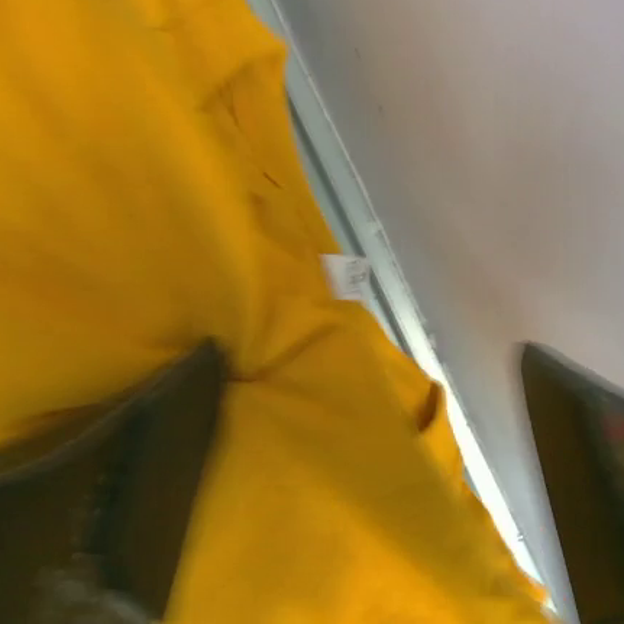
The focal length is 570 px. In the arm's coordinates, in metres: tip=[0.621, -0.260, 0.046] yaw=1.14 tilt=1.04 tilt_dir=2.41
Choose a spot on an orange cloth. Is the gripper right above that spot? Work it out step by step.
Orange cloth: at (115, 210)
Spot straight below the gripper: (367, 356)
Error right in the image ≈ -0.062 m
Error up in the image ≈ 0.034 m
Image right, in the arm's axes = (cos(yaw), sin(yaw)) = (cos(1.14), sin(1.14)) = (0.418, 0.909)
Image up, in the arm's axes = (-sin(yaw), cos(yaw)) = (-0.909, 0.418)
Move = error right · image right + error up · image up = -0.062 · (0.418, 0.909) + 0.034 · (-0.909, 0.418) = (-0.057, -0.042) m
Goal = tip + move = (0.621, -0.260) + (-0.057, -0.042) = (0.564, -0.302) m
Length of the move = √((-0.057)² + (-0.042)²) = 0.071 m
Lined up (within 0.02 m)? 0.071 ≥ 0.02, so no
